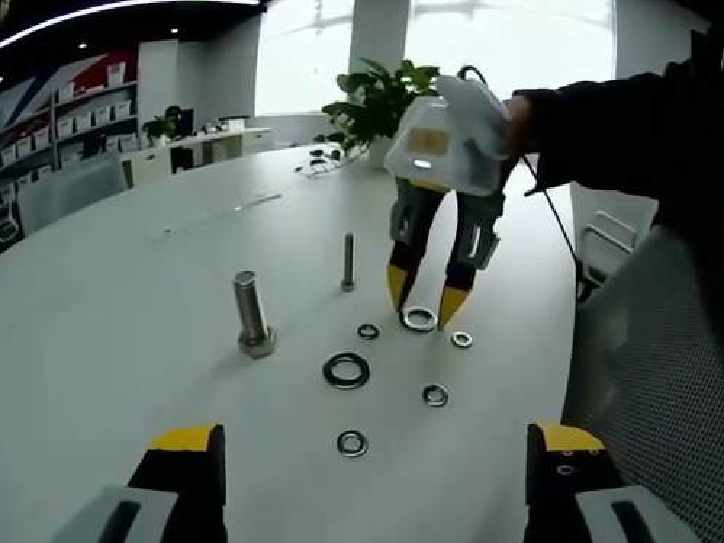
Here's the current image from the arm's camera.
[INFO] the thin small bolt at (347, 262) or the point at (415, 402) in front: the point at (415, 402)
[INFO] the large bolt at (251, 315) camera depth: 22 cm
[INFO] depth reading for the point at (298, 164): 95 cm
